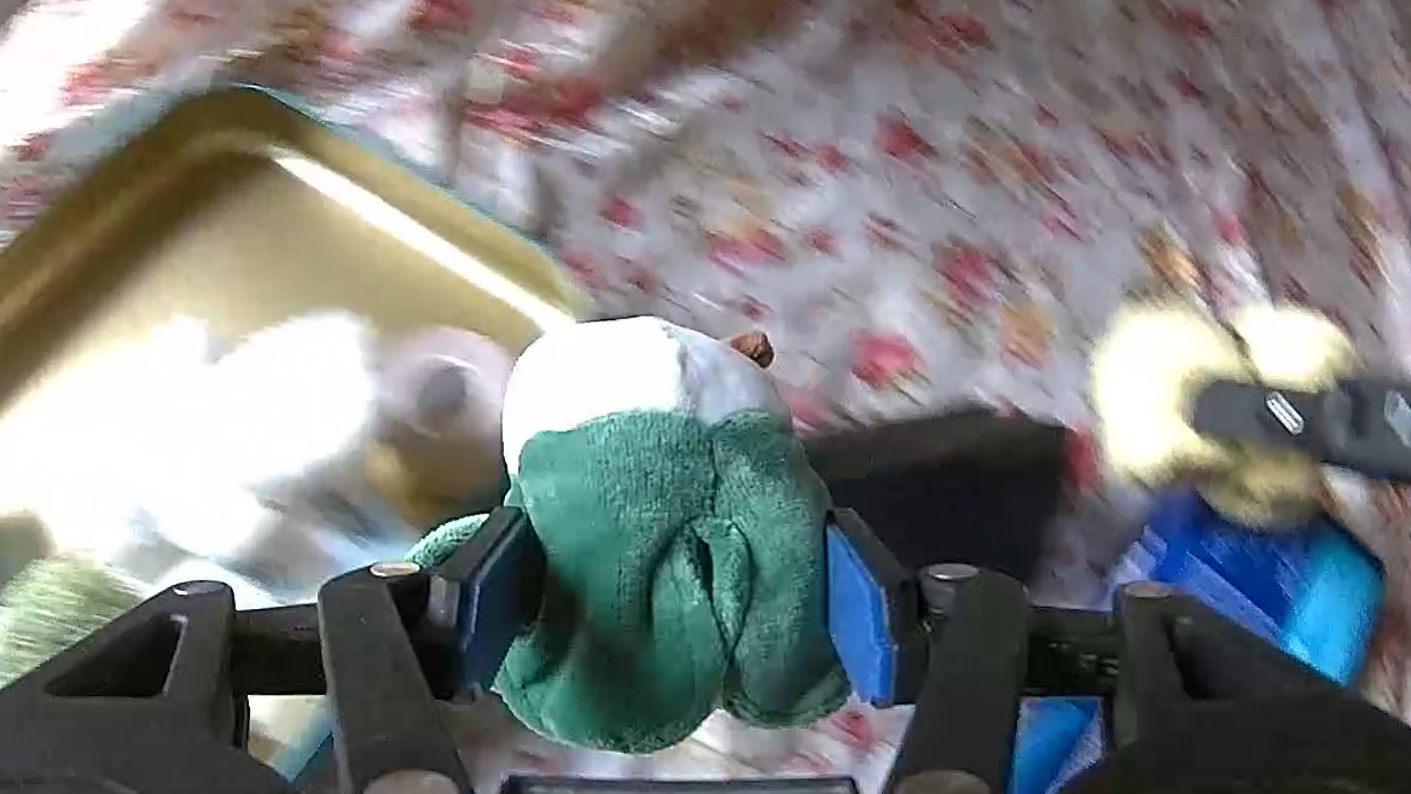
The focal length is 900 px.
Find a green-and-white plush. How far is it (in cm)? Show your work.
Pixel: (669, 493)
Edges: (633, 320), (677, 742)
Span in the image = √((677 − 633)² + (742 − 320)²) = 424 px
Real span ≈ 6.8 cm
Depth = focal length × real span / span in the image = 900 × 6.8 / 424 = 14.4 cm
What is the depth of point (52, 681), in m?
0.068
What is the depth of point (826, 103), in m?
0.394
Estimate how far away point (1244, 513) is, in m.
0.244
